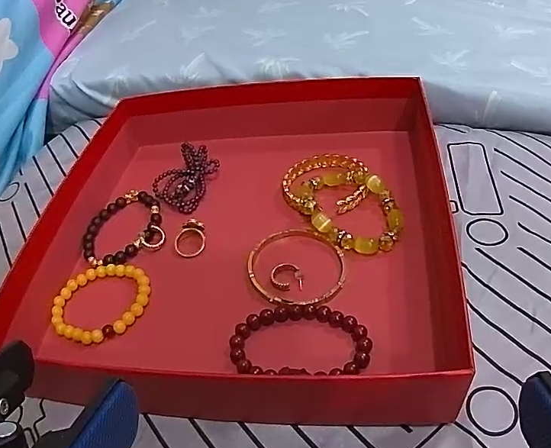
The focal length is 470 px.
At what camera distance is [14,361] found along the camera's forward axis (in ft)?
0.478

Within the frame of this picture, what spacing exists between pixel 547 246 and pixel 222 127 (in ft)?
0.841

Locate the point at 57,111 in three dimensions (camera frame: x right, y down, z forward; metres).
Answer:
(-0.243, -0.125, 0.475)

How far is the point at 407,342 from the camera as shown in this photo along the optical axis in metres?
0.223

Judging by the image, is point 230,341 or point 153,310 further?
point 153,310

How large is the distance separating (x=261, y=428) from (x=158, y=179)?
0.197 metres

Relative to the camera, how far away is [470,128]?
0.345 metres

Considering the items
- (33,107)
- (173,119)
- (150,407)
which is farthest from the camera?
(33,107)

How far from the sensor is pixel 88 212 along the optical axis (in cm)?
32.2

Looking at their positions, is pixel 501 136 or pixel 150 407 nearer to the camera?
pixel 150 407

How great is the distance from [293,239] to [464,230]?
10.5 cm

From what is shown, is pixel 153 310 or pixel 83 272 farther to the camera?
pixel 83 272

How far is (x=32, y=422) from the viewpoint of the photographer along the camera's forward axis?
0.223m

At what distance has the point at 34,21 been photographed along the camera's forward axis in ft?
1.442

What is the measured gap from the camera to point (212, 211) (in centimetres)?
32.1

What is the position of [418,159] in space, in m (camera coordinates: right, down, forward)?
(0.098, -0.046, 0.314)

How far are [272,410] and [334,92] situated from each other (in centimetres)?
23.6

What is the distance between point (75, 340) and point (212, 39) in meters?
0.320

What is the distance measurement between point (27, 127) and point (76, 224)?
0.222 meters

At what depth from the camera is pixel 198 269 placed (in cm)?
28.4

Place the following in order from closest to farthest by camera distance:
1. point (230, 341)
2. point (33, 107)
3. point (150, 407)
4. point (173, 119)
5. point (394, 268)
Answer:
point (150, 407) < point (230, 341) < point (394, 268) < point (173, 119) < point (33, 107)

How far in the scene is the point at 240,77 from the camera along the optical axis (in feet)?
1.293

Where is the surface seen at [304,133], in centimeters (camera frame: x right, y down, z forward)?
(2.2, -7.1, 36.7)
